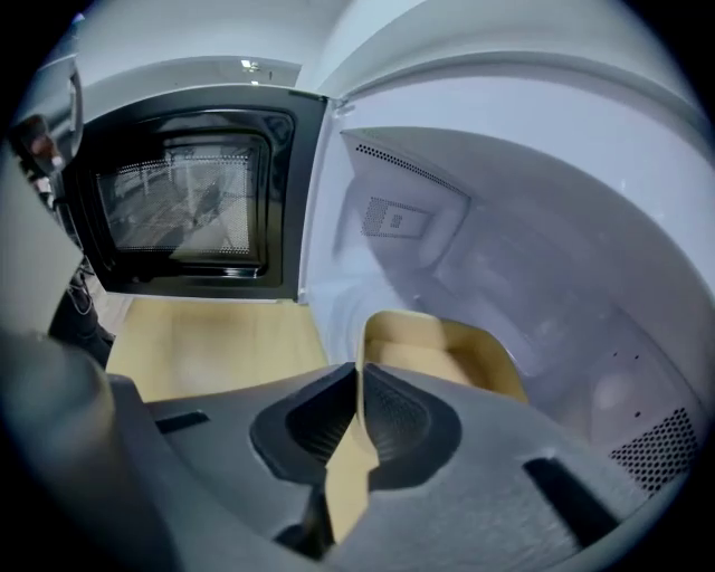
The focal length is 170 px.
The depth at the surface at x=459, y=187 is twenty-three centimetres.
Of the two, the surface at x=298, y=314 and the container at pixel x=447, y=352, the one nearest the camera is the container at pixel x=447, y=352.
In camera coordinates, the surface at x=464, y=268 has a depth of thirty-one centimetres.
In camera coordinates, the surface at x=450, y=291 has a depth of thirty-two centimetres.
The direct distance between the container at pixel x=447, y=352 and the surface at x=450, y=291 works out to eighteen centimetres.
